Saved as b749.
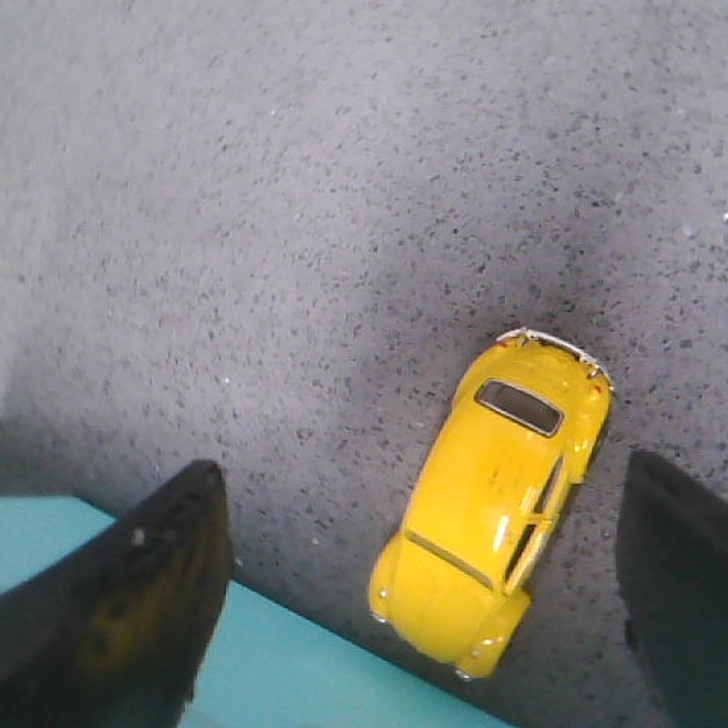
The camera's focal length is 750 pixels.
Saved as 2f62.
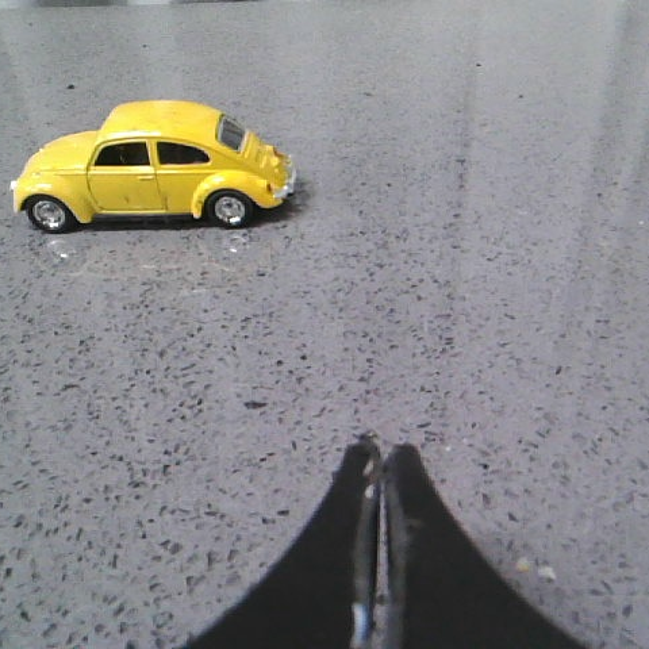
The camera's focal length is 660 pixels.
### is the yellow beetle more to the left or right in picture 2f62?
left

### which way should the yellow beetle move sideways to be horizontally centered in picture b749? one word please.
left

